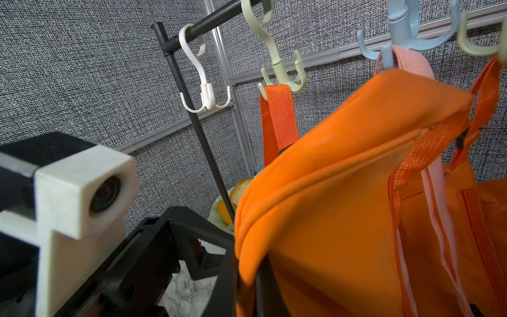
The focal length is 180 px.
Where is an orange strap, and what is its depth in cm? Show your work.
Location: (272, 115)
Opposite edges: (262, 126), (296, 123)
Size in the image = sqrt((296 - 262)^2 + (126 - 123)^2) = 34 px
Actual size ≈ 4.9 cm
Depth = focal length * actual size / size in the image = 180 * 4.9 / 34 = 25.9 cm
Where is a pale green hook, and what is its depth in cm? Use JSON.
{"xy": [272, 45], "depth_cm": 22.5}
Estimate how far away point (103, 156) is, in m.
0.089
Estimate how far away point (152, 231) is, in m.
0.135
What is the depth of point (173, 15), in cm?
64.9
